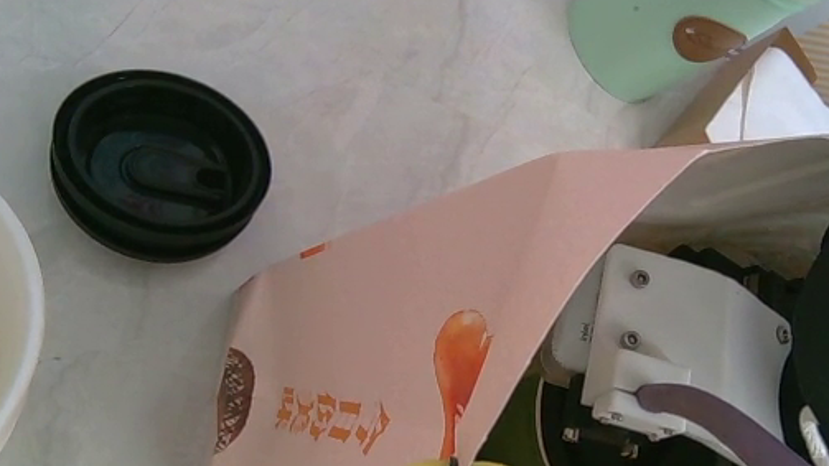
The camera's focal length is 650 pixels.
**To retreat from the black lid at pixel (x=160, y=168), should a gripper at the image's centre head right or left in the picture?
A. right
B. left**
A

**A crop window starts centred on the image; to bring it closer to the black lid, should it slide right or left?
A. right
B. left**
B

